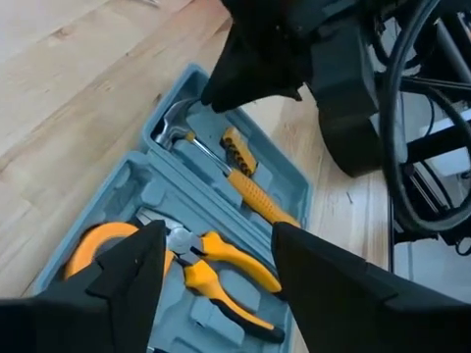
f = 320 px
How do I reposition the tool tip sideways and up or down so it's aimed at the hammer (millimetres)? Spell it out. left: thirty-one millimetres / up: two millimetres
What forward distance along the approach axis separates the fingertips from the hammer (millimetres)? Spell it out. one hundred seventy-two millimetres
